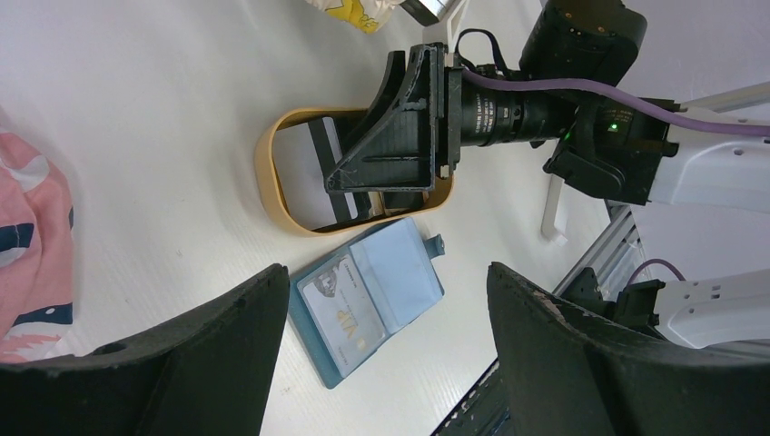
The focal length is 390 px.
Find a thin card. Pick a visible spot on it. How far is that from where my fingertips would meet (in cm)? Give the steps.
Where the fingertips would meet: at (386, 268), depth: about 14.9 cm
Thin card: at (335, 294), depth: about 34.3 cm
Ahead = object depth - fingertip depth = 34.3 - 14.9 = 19.4 cm
Right of the fingertips: about -4.7 cm
Down from the fingertips: about 4.7 cm
Total distance = sqrt(ahead^2 + right^2 + down^2) = sqrt(19.4^2 + (-4.7)^2 + 4.7^2) = 20.5 cm
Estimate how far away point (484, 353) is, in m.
0.467
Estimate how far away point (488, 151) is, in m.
0.504
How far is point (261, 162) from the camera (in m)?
0.308
